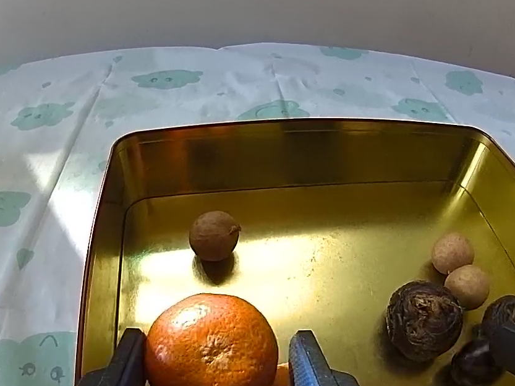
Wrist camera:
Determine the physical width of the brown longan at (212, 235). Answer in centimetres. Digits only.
2.5

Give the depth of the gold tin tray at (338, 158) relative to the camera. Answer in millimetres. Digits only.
221

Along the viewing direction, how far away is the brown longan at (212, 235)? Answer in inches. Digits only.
7.3

